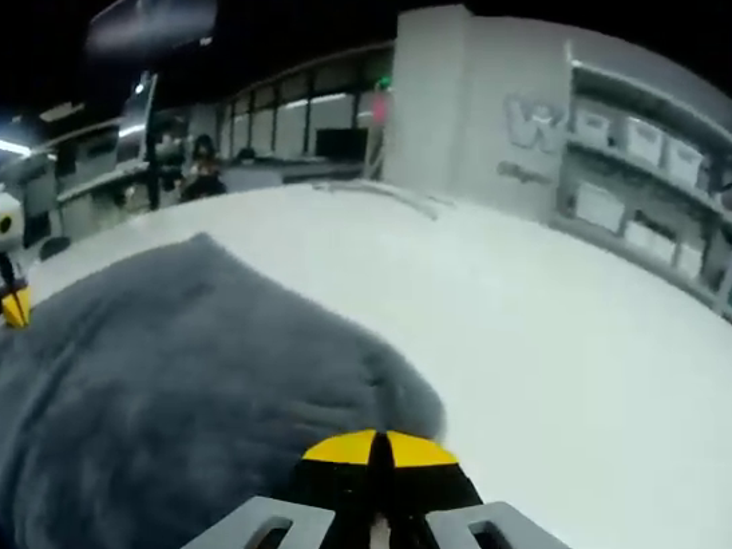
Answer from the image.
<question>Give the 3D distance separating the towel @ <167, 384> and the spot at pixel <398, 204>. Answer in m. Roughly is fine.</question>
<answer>0.6</answer>
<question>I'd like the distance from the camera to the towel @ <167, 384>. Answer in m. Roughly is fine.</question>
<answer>0.1</answer>
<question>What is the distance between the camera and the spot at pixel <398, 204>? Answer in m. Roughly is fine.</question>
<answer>0.7</answer>
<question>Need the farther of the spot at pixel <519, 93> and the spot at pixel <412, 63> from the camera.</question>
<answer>spot at pixel <412, 63></answer>
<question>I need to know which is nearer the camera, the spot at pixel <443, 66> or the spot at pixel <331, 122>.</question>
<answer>spot at pixel <443, 66></answer>
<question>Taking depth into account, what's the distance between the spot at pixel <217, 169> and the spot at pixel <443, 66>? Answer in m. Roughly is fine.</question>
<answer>2.5</answer>
